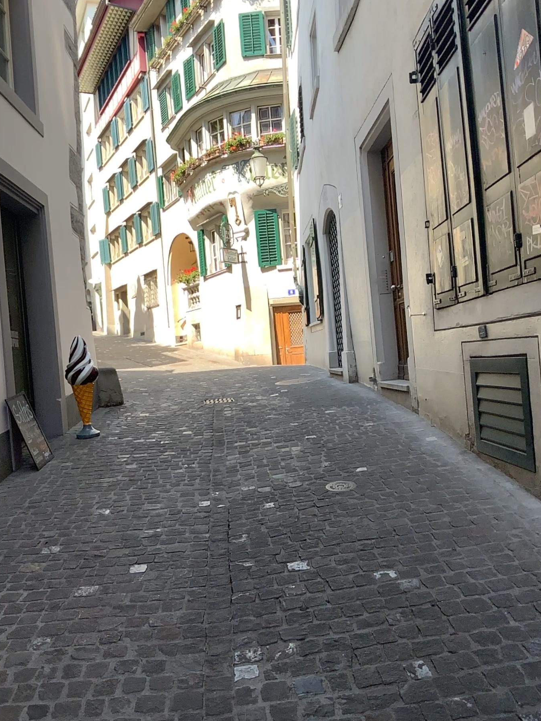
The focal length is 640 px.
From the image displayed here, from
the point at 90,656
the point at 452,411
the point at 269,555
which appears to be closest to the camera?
the point at 90,656

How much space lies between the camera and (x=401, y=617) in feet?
7.87

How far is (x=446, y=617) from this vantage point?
7.75 feet

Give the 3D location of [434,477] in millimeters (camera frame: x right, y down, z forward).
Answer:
(1011, 721, 3941)

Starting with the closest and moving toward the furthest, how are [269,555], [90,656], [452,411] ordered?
[90,656] < [269,555] < [452,411]

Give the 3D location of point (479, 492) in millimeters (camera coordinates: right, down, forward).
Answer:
(1174, 741, 3590)

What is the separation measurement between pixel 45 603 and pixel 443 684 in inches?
66.7

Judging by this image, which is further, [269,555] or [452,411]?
[452,411]

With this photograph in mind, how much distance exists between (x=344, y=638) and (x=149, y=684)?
2.30 feet

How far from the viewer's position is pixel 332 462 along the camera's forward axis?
4500mm

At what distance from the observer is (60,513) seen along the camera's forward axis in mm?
3852

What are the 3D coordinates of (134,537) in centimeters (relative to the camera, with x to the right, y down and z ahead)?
(-73, 95, 343)

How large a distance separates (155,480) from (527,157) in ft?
9.91

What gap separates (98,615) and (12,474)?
2365 millimetres

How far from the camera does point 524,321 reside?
3.34 meters

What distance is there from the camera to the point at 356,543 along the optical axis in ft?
10.2

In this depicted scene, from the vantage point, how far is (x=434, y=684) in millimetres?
2010

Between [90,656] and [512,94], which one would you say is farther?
[512,94]

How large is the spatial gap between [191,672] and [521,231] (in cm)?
260

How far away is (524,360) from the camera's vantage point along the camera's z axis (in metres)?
3.39

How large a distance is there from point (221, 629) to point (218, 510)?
1308 mm

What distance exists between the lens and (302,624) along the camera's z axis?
8.03ft
